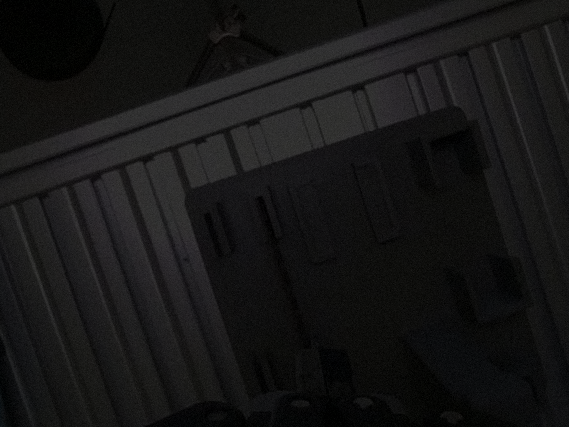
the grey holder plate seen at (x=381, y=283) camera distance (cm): 36.2
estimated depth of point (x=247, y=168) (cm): 36.5
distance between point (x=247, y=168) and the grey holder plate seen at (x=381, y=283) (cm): 12.5
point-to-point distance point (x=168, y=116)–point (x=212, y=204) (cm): 7.6
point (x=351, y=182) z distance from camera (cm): 35.8
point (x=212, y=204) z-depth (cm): 33.8
